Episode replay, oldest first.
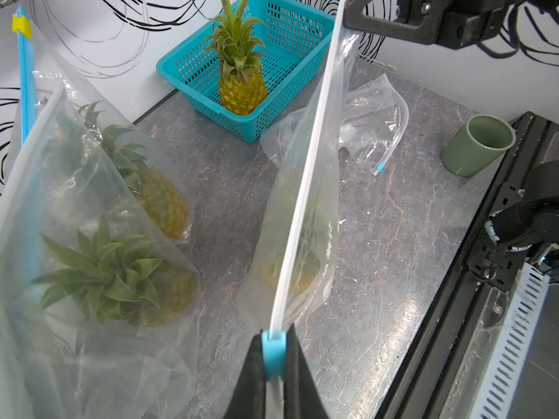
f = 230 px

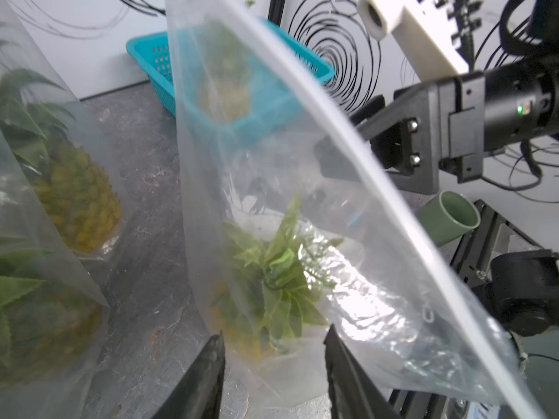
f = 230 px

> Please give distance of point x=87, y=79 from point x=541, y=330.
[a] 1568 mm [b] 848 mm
b
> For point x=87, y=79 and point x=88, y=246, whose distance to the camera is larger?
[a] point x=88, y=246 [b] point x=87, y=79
b
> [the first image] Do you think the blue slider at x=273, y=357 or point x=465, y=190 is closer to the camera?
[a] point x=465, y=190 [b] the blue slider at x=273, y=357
b
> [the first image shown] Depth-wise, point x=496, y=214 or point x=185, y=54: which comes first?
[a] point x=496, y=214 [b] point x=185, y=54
a
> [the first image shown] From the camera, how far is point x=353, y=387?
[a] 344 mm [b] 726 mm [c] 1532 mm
a
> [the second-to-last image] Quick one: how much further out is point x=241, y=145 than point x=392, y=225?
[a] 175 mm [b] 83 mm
b
